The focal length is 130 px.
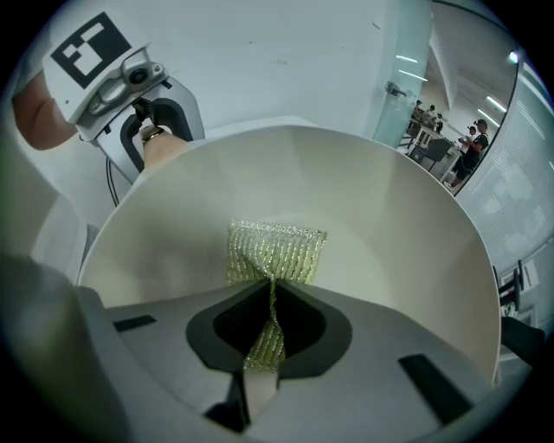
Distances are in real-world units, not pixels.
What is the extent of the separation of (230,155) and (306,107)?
26.66 inches

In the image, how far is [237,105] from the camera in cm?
41.7

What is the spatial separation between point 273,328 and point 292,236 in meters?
0.090

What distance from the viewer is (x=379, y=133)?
0.747m

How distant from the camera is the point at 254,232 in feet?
0.395

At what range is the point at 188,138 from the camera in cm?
11.6

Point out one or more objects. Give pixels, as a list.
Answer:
- yellow-green mesh scrubber [275, 252]

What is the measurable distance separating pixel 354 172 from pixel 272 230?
11.5 cm

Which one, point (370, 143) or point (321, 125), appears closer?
point (370, 143)

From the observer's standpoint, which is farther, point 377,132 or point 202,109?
point 377,132

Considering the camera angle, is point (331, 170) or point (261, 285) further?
point (331, 170)

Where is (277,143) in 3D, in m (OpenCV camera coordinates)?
(0.003, -0.083, 0.135)

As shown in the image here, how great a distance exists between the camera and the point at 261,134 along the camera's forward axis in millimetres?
126

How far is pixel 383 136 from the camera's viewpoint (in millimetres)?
808

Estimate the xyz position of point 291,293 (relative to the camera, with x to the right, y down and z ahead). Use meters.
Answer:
(0.011, 0.054, 0.083)

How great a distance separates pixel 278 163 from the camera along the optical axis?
0.147 metres

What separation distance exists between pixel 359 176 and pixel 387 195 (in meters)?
0.038

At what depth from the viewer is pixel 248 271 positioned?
116 millimetres
